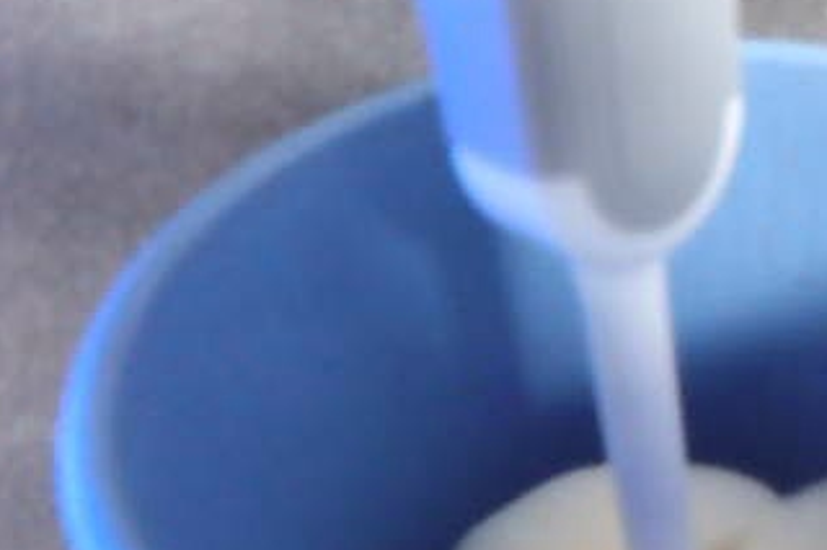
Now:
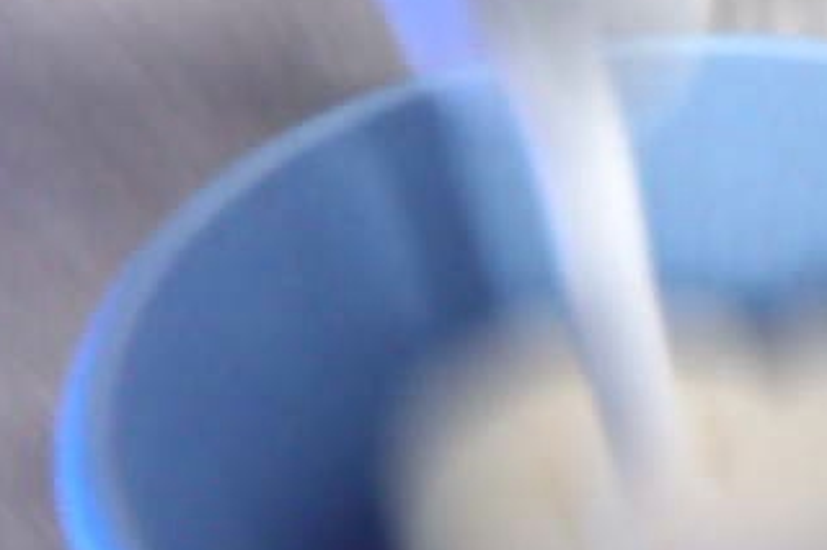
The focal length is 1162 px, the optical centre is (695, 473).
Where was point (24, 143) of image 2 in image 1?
hidden
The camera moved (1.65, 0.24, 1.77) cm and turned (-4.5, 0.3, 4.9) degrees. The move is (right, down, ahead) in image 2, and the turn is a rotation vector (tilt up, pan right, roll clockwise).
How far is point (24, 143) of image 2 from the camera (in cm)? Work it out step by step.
In image 1: hidden, so can't triangulate
Estimated depth ≈ 14.8 cm
